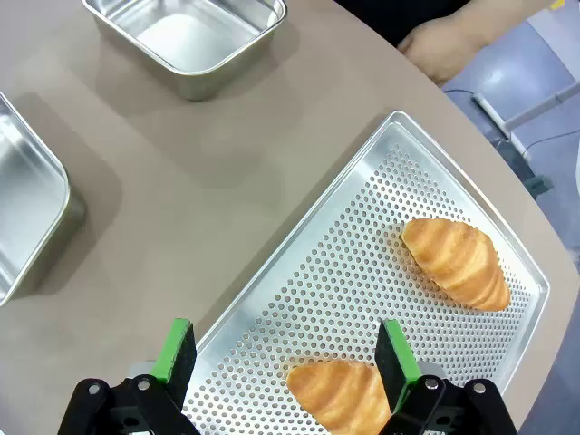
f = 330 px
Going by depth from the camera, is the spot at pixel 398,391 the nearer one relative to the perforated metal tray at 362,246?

yes

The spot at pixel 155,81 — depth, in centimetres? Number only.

26.8

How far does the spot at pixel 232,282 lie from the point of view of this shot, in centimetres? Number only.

25.8

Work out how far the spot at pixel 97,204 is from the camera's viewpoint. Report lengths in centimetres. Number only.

24.3

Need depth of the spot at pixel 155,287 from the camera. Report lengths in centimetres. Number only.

24.5

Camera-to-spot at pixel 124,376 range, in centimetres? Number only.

22.7

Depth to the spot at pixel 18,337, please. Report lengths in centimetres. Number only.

20.8

